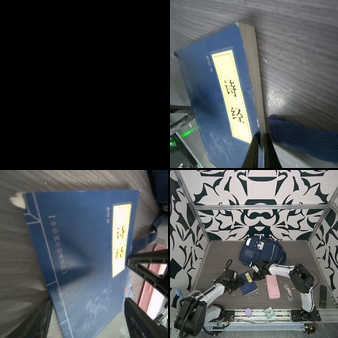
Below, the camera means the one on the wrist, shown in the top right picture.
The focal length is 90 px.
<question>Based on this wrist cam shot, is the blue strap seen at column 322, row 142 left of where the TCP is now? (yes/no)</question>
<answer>No</answer>
